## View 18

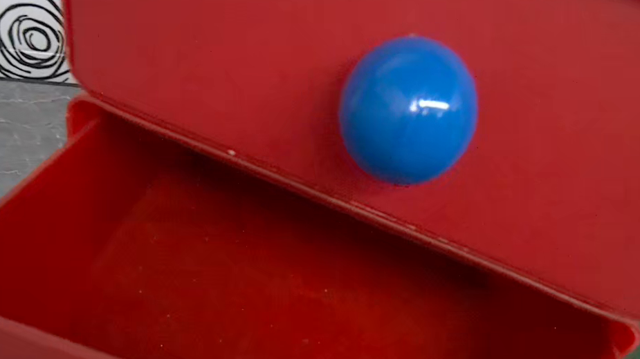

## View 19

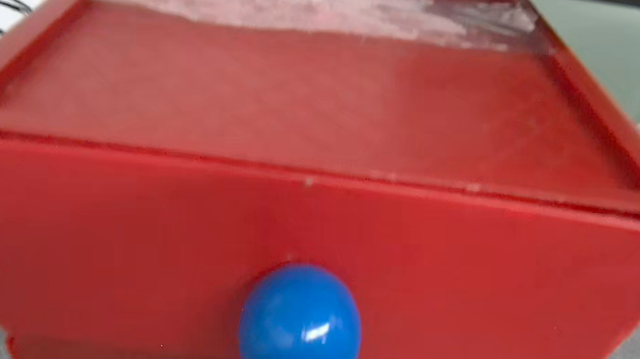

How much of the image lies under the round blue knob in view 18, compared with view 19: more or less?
More.

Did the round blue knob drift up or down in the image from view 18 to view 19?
Down.

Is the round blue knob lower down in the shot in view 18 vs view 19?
No.

